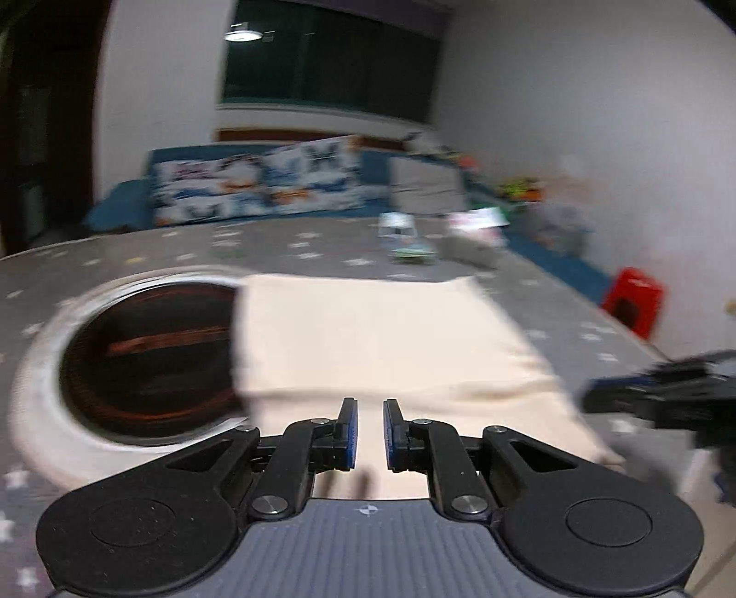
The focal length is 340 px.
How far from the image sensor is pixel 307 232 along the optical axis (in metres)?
0.54

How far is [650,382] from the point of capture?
6.88 inches

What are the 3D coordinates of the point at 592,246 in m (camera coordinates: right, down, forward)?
(1.450, -0.503, 1.847)

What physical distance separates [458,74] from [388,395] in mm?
3350

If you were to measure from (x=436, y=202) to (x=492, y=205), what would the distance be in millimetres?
416

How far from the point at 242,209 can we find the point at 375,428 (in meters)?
1.70

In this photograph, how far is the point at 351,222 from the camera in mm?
618

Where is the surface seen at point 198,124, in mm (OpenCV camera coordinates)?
(-1016, -1177, 1587)

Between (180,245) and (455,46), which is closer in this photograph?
(180,245)

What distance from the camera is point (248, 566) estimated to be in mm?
43

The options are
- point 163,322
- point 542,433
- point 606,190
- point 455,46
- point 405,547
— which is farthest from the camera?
point 455,46

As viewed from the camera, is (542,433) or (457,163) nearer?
(542,433)

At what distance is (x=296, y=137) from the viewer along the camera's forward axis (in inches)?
84.26

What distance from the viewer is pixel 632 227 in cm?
156.3

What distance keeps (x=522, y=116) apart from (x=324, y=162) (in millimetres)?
1575

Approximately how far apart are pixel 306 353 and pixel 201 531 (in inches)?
9.00

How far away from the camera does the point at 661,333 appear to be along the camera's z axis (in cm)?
147.6

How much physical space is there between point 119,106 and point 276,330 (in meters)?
2.07

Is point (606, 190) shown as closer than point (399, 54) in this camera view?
Yes

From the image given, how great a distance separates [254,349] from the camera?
0.876 feet

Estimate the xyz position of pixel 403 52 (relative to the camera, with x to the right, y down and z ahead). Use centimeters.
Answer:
(31.5, -253.2, 244.3)

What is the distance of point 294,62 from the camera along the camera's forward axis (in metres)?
2.15

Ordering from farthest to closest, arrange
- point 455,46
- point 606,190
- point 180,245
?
1. point 455,46
2. point 606,190
3. point 180,245
